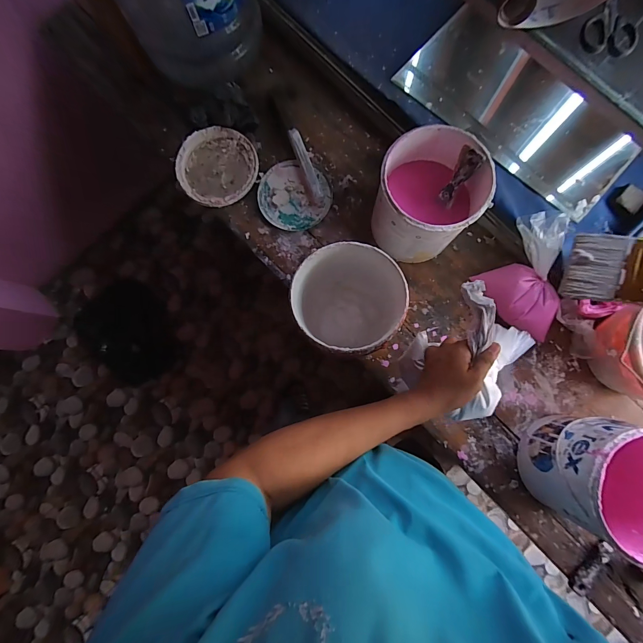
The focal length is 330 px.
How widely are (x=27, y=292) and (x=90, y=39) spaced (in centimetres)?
104.8

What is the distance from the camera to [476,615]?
0.24 meters

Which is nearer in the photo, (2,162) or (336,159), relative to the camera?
(336,159)

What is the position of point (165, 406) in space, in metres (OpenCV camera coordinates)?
(-0.689, 0.376, 1.448)

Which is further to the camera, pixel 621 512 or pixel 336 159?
pixel 336 159

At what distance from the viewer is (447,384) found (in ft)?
1.33

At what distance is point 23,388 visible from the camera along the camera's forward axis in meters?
1.49

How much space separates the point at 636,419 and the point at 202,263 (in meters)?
1.56

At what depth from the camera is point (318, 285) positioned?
2.135 feet

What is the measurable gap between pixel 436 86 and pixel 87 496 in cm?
209.6

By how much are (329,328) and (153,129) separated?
63.1 cm

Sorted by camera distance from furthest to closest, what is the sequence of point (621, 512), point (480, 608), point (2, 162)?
point (2, 162)
point (621, 512)
point (480, 608)

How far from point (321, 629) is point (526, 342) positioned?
528mm

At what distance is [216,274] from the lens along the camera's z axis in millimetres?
1592

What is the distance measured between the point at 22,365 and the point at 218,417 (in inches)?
36.79

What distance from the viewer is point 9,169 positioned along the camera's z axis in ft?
4.05

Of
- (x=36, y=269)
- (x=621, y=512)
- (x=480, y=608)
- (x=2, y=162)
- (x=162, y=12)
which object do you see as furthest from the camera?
(x=36, y=269)

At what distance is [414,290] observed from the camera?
0.70m

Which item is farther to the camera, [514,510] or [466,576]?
[514,510]

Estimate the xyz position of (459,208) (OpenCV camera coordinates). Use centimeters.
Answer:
(26.2, -21.6, 62.6)

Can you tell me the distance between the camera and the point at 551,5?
0.41 m

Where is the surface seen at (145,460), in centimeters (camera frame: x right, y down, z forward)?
(-76.7, 60.7, 143.2)

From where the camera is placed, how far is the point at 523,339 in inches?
21.87
